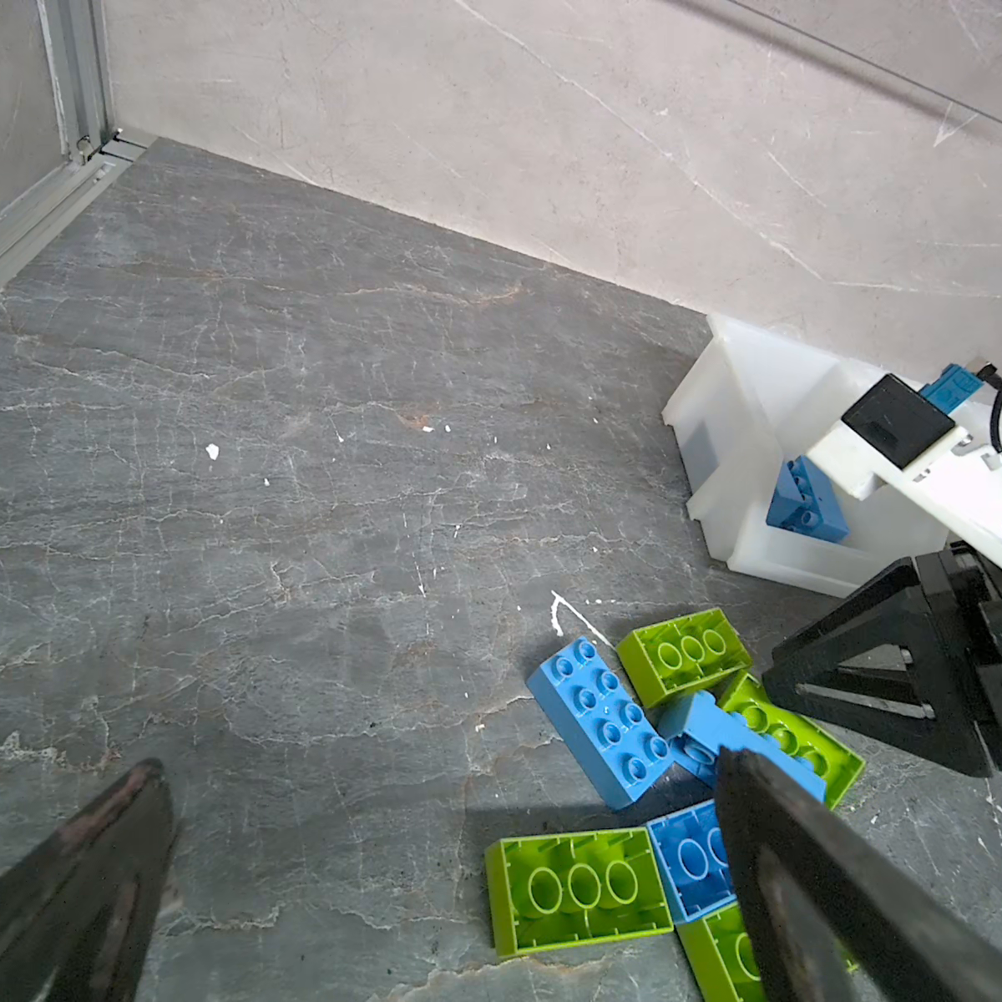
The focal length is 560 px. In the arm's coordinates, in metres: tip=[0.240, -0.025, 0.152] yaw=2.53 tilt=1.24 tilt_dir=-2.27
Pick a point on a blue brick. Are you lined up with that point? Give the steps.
Blue brick: pixel (617, 746)
Where the gripper would land if it went straight down: (337, 929)
Offset right in the image ≈ 0.112 m
Offset up in the image ≈ 0.061 m
Image right, in the arm's axes = (cos(yaw), sin(yaw)) = (cos(2.53), sin(2.53)) = (-0.819, 0.574)
Image up, in the arm's axes = (-sin(yaw), cos(yaw)) = (-0.574, -0.819)
Move = offset right · image right + offset up · image up = 0.112 · (-0.819, 0.574) + 0.061 · (-0.574, -0.819) = (-0.127, 0.014) m
Target = tip + move = (0.240, -0.025) + (-0.127, 0.014) = (0.113, -0.011) m
Distance to move = √((-0.127)² + 0.014²) = 0.128 m
Lined up (within 0.02 m)? 0.128 ≥ 0.02, so no
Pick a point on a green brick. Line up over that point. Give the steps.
Green brick: pixel (573, 888)
Where the gripper would land if it went straight down: (337, 929)
Offset right in the image ≈ 0.088 m
Offset up in the image ≈ 0.013 m
Image right, in the arm's axes = (cos(yaw), sin(yaw)) = (cos(2.53), sin(2.53)) = (-0.819, 0.574)
Image up, in the arm's axes = (-sin(yaw), cos(yaw)) = (-0.574, -0.819)
Move = offset right · image right + offset up · image up = 0.088 · (-0.819, 0.574) + 0.013 · (-0.574, -0.819) = (-0.080, 0.040) m
Target = tip + move = (0.240, -0.025) + (-0.080, 0.040) = (0.160, 0.015) m
Distance to move = √((-0.080)² + 0.040²) = 0.089 m
Lined up to begin with (within 0.02 m)? 0.089 ≥ 0.02, so no
